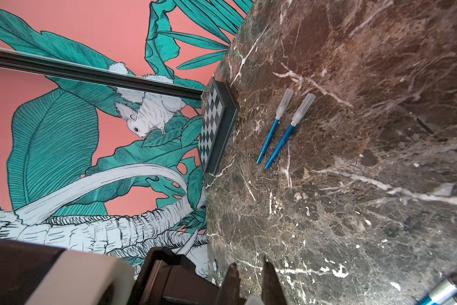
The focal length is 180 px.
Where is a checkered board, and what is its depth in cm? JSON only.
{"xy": [220, 110], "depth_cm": 44.3}
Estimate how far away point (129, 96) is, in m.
0.66
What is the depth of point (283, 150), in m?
0.30
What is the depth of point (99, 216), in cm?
58.2
